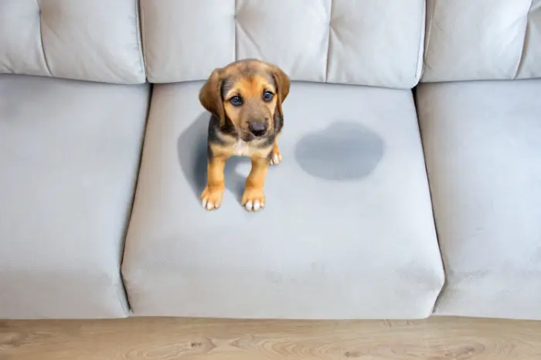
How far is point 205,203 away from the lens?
1271mm

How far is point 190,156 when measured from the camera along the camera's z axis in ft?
4.51

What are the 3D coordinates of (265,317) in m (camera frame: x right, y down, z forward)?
(-0.01, 0.38, 1.38)

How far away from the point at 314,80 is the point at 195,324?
0.85m

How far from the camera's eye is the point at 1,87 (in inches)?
60.6

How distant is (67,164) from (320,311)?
787mm

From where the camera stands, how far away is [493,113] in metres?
1.47

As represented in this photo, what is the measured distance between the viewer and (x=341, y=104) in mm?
1504

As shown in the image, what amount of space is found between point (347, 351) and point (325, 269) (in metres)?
0.47

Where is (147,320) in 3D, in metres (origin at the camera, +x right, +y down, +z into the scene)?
(-0.39, 0.44, 1.59)

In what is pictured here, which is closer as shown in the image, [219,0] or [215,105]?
[215,105]

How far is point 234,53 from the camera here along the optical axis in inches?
57.6

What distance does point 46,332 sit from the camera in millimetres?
1559

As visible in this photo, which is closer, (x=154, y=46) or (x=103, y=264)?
(x=103, y=264)

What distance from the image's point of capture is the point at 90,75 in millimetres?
1499

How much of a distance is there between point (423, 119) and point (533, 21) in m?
0.40

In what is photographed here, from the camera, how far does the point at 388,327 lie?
1588 millimetres

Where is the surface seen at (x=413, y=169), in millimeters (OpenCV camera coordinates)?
(392, -30, 1376)

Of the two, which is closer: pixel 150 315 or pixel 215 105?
pixel 215 105

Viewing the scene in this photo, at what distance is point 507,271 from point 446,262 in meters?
0.14

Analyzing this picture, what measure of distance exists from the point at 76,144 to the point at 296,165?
617 millimetres
